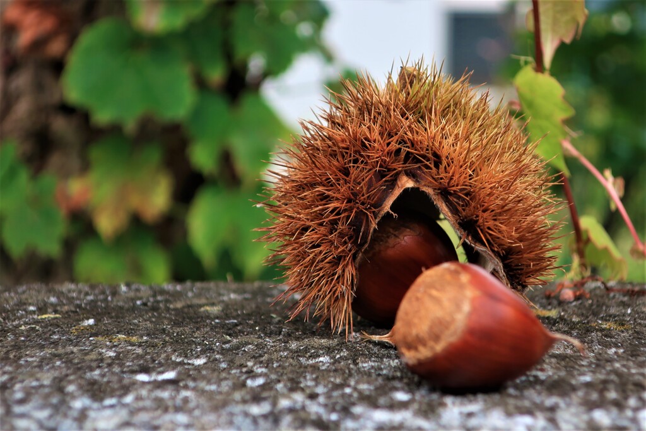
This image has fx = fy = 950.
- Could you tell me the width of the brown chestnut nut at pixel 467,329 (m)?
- 0.023 m
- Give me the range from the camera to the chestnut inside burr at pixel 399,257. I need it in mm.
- 212 mm
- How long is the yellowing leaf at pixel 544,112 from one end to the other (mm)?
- 29 mm
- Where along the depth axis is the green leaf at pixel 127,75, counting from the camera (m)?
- 0.397 m
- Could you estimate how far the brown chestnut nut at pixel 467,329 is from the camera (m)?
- 0.177 m
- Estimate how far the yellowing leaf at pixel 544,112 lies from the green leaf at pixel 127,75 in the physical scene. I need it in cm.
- 20.9 cm
